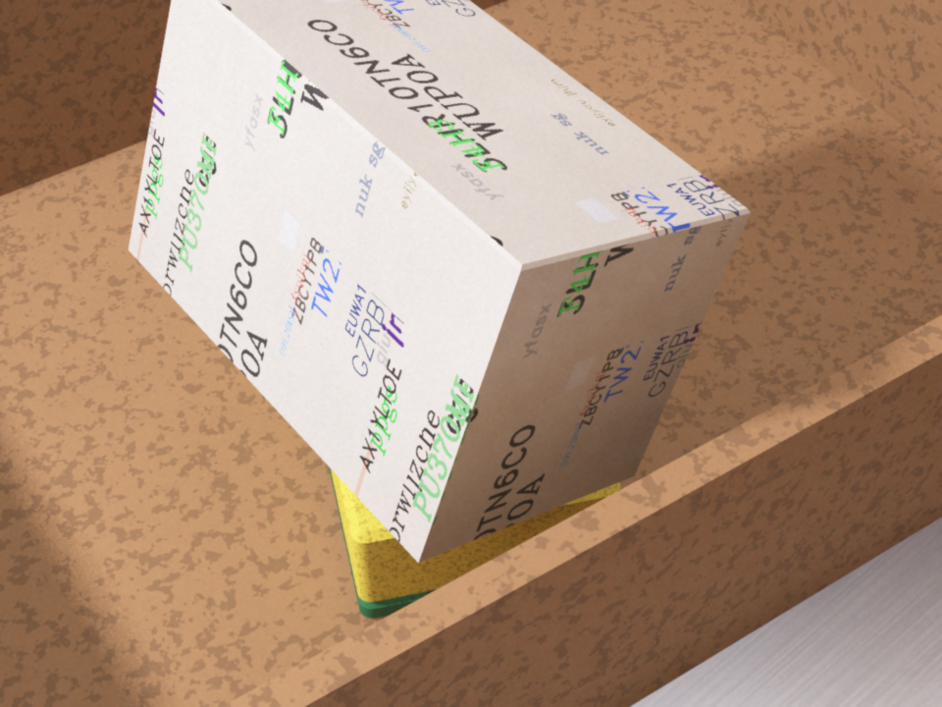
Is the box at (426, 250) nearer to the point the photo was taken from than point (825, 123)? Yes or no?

Yes.

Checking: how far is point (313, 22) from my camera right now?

33.7 cm.

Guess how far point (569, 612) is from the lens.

31.5 cm.

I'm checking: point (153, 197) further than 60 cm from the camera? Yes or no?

No.

